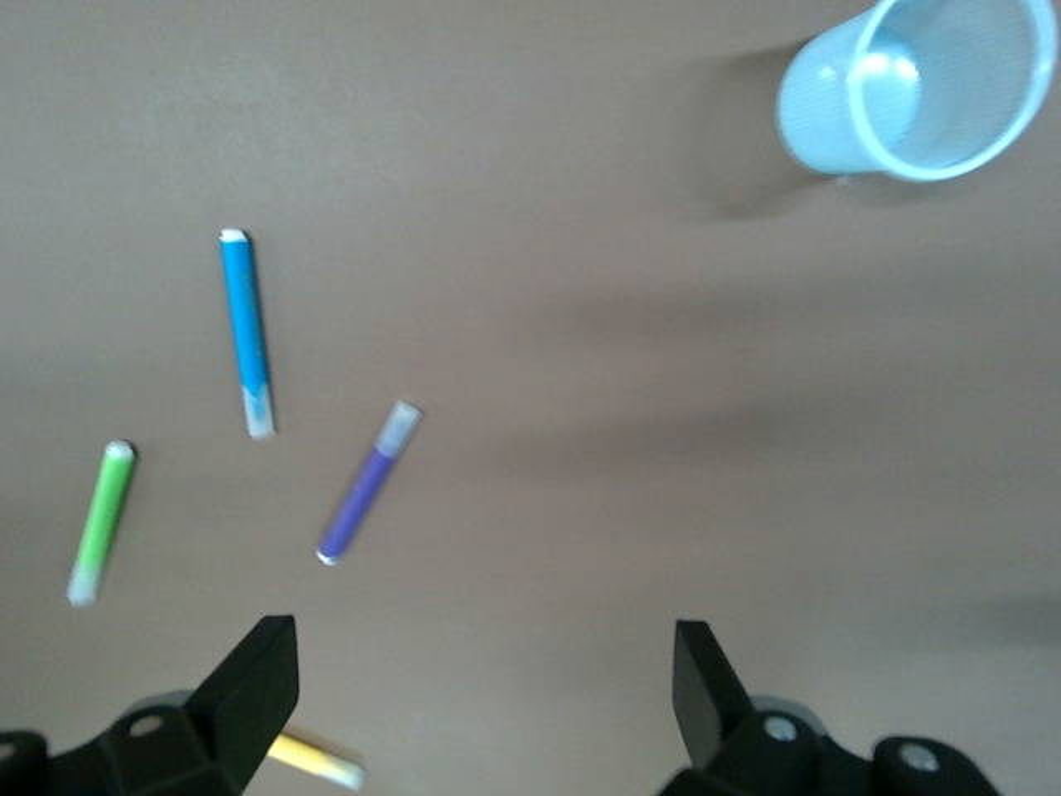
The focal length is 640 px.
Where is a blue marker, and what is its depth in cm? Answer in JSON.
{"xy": [237, 261], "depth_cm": 39.2}
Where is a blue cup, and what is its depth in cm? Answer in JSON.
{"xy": [915, 90], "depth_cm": 36.8}
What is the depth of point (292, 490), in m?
0.45
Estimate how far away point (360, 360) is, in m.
0.42
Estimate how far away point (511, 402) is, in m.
0.43
